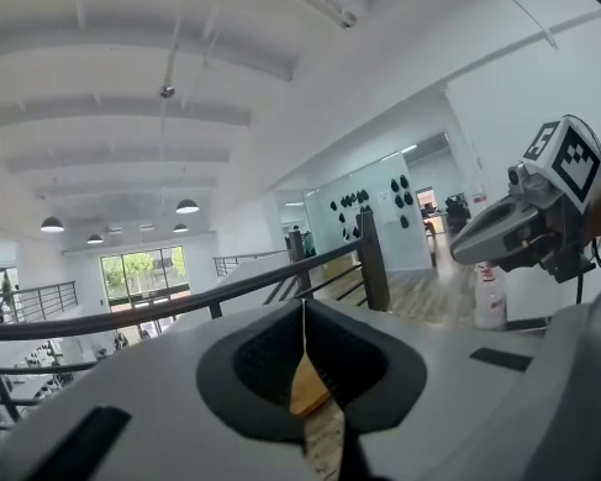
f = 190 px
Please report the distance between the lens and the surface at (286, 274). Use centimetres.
About 124.0 centimetres.
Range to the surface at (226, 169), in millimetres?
About 4609 millimetres.
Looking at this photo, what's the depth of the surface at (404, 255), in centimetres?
About 351.5 centimetres.
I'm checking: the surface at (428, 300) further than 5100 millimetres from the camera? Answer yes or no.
No.
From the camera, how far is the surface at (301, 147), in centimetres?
About 243.9 centimetres.
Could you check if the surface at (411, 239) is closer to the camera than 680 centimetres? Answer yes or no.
Yes.
